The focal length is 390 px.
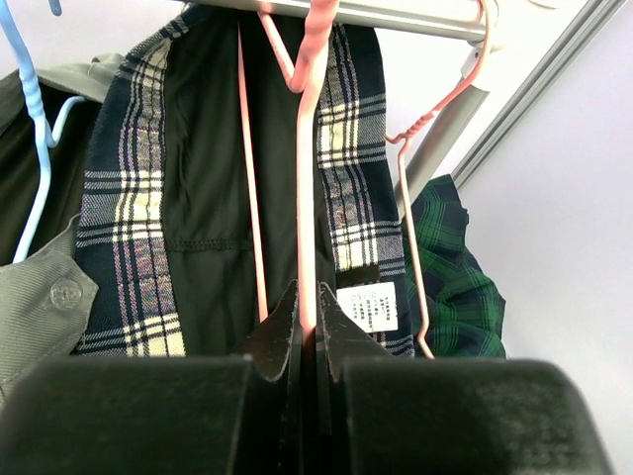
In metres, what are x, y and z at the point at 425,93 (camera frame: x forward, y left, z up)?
(0.615, -0.173, 0.237)

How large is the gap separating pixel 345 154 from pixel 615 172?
1.846 feet

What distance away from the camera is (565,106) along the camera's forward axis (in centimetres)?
62.9

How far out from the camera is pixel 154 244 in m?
0.213

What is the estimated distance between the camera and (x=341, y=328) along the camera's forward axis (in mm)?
97

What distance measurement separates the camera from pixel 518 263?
0.739 m

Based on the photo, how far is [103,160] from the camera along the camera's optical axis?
20.5 cm

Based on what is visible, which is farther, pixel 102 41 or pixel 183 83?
pixel 102 41

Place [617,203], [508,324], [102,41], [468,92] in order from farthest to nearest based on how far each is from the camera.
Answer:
[508,324] > [617,203] > [102,41] > [468,92]

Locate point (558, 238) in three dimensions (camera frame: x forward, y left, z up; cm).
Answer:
(66.5, -41.8, 0.4)

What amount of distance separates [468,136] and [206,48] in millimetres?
644

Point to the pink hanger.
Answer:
(314, 99)

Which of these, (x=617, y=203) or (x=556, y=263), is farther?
(x=556, y=263)

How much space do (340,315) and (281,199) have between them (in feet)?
0.455

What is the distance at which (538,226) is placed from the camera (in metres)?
0.696

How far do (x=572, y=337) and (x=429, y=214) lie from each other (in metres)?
0.326

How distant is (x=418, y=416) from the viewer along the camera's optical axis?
31 mm

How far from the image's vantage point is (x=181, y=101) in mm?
223
